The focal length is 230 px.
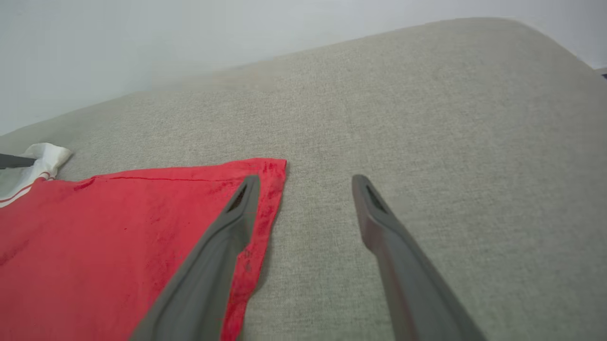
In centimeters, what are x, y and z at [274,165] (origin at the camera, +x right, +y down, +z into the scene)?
(-2.4, -0.3, 19.5)

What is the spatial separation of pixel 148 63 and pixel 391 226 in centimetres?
63.8

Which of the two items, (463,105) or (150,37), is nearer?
(463,105)

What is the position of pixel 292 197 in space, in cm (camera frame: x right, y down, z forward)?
(-0.8, 2.2, 18.0)

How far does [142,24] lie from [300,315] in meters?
0.589

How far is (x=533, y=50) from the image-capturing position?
236 millimetres

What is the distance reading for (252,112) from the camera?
0.837 feet

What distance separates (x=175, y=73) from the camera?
538 millimetres

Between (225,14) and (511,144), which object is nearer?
(511,144)

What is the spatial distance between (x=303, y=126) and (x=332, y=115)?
30mm

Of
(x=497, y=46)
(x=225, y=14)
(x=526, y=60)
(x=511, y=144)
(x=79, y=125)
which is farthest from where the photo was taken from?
(x=225, y=14)

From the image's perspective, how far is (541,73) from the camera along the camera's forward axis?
212 millimetres

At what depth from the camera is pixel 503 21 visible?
11.77 inches

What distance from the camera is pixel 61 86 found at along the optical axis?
0.557m

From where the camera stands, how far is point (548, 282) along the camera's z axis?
121 millimetres

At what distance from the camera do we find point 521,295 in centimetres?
12.1

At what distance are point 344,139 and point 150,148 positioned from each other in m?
0.213

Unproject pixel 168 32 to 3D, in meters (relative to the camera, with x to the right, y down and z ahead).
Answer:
(-0.276, -0.280, 0.467)

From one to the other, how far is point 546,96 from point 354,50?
0.202 m

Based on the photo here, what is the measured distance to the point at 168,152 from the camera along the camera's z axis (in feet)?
0.801

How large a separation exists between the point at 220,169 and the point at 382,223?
16.3 cm

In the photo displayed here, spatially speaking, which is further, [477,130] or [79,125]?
[79,125]

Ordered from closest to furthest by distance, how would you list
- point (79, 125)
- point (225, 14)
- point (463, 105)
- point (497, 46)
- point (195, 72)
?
point (463, 105)
point (497, 46)
point (79, 125)
point (225, 14)
point (195, 72)
